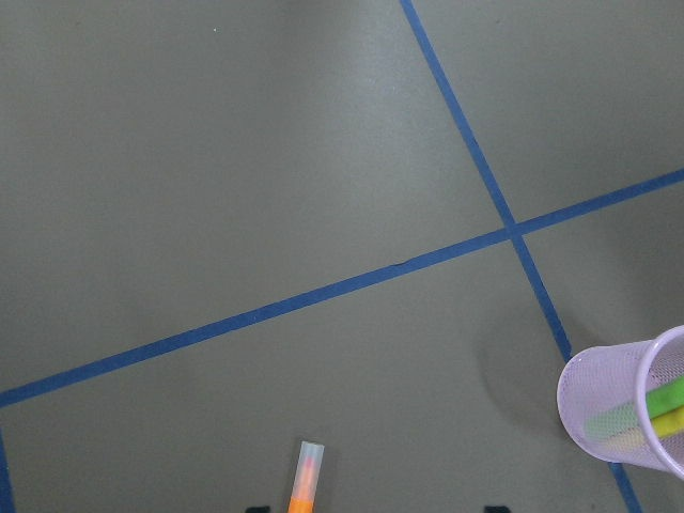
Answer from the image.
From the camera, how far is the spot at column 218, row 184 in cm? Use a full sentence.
The scene depth at the spot at column 218, row 184 is 38.9 cm.
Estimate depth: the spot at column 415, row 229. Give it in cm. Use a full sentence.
The spot at column 415, row 229 is at a depth of 39.2 cm.
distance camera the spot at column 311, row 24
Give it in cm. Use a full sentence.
The spot at column 311, row 24 has a depth from the camera of 43.2 cm.
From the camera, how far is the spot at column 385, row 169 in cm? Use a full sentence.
The image puts the spot at column 385, row 169 at a depth of 40.3 cm.
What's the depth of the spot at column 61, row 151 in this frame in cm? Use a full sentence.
The spot at column 61, row 151 lies at roughly 38.7 cm from the camera.
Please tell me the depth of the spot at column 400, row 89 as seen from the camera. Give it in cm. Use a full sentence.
The distance from the camera to the spot at column 400, row 89 comes out to 42.2 cm.
